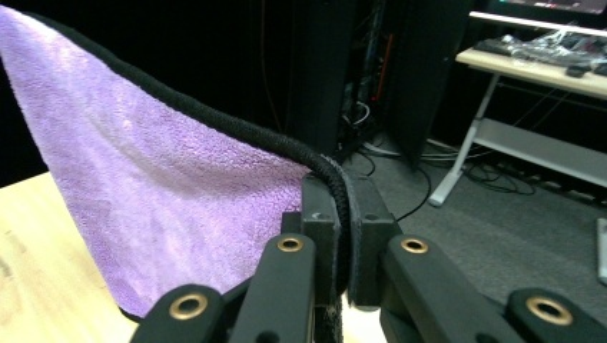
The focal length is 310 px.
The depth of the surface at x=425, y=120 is 1.64m.
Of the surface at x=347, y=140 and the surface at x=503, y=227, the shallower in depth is the surface at x=503, y=227.
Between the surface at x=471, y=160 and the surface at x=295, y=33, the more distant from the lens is the surface at x=471, y=160.
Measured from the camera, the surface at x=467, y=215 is 1.70m away.
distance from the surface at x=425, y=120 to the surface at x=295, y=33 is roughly 0.82m
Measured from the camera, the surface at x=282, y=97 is 1.77m away.
